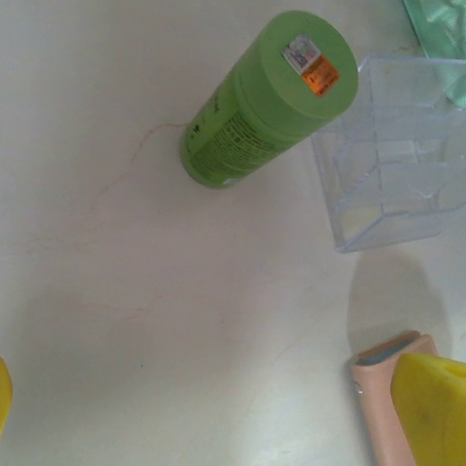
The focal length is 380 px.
the green bottle seen at x=293, y=82 vertical alignment error from the gripper axis, hand camera (centimeters): up 6.0
measured fingertip distance to the wallet seen at x=373, y=368 (centimeters): 20.4
approach-axis distance from the fingertips to the green bottle seen at x=293, y=82 (centimeters): 9.5
L/R of the green bottle seen at x=293, y=82 w.r.t. gripper: right
